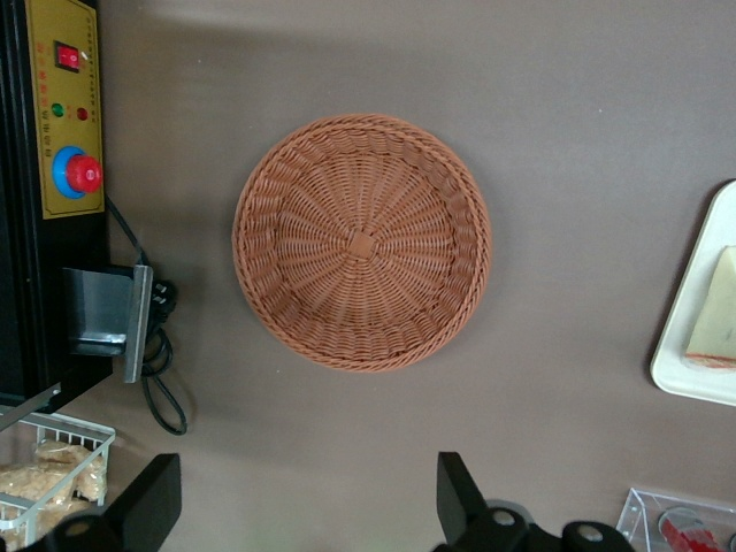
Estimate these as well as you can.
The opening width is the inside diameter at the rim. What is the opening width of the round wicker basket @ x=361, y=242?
27.2 cm
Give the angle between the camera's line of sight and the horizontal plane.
76°
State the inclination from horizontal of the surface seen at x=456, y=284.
52°
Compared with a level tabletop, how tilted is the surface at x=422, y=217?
1°
